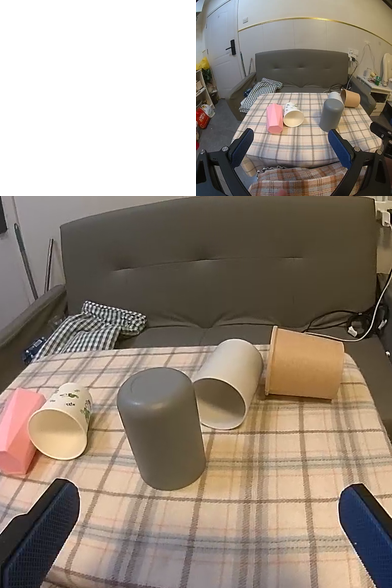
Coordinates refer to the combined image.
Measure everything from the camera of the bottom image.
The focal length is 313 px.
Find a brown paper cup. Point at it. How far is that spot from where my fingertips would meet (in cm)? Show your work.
Where the fingertips would meet: at (212, 478), depth ≈ 12.9 cm
Brown paper cup: at (305, 369), depth ≈ 34.3 cm
Forward = object depth - fingertip depth = 34.3 - 12.9 = 21.4 cm
Right of the fingertips ≈ 10.6 cm
Down from the fingertips ≈ -6.3 cm
Total distance = √(forward² + right² + down²) = √(21.4² + 10.6² + (-6.3)²) = 24.7 cm
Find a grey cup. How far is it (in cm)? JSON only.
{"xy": [163, 428], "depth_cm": 24.8}
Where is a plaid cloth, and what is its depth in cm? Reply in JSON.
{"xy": [262, 509], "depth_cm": 26.4}
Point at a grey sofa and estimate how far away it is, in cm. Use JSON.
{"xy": [221, 266], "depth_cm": 96.6}
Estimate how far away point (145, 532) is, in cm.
25.4
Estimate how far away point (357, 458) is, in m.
0.296
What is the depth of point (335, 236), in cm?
84.5
